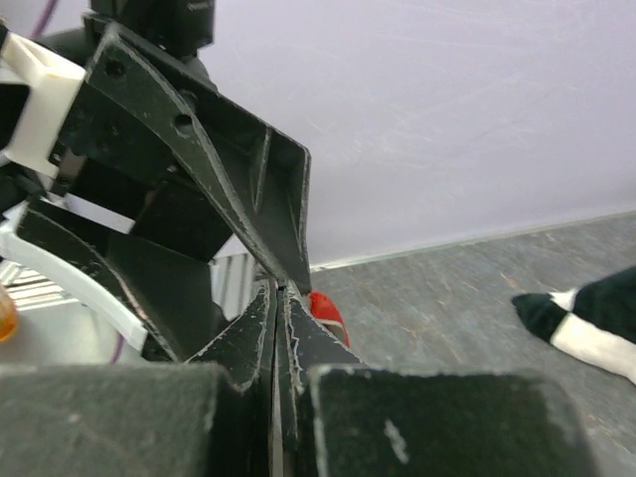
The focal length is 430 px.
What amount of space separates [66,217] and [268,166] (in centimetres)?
10.1

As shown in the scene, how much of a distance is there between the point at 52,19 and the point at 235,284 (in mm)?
457

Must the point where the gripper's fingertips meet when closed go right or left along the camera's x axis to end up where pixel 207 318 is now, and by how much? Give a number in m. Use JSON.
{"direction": "left", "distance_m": 0.042}

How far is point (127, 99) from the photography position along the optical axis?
16.1 centimetres

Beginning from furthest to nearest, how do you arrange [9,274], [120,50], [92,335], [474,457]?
[9,274], [92,335], [120,50], [474,457]

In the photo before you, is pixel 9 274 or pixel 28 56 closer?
pixel 28 56

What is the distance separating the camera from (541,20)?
2.008 ft

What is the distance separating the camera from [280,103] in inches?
25.32

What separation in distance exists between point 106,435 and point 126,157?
0.610 ft

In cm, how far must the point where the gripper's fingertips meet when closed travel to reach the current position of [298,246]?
3.1

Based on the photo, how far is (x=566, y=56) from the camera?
64.0cm

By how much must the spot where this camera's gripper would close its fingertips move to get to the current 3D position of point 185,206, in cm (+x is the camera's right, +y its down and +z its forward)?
(-5.5, -3.4, 7.0)

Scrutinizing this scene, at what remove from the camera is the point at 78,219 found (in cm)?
20.1

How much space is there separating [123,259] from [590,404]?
46.5 cm

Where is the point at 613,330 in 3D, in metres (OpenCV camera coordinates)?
(0.298, 0.093, 0.458)

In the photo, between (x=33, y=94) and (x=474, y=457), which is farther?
(x=33, y=94)

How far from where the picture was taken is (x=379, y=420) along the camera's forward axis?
32 millimetres

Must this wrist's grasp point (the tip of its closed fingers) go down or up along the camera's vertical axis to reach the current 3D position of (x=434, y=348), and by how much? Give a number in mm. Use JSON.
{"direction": "down", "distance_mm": 116}

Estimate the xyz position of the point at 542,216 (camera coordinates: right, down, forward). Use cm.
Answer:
(39.0, -3.9, 78.3)

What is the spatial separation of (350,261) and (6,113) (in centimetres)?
57.8

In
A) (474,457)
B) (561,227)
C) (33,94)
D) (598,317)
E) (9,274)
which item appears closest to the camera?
(474,457)

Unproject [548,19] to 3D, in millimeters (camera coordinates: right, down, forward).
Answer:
(313, -300, 612)

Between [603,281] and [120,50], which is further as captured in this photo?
[603,281]

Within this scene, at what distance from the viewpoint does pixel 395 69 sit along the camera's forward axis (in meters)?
0.630

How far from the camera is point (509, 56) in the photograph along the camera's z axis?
634 millimetres

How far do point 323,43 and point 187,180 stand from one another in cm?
46.8

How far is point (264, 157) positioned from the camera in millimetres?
189
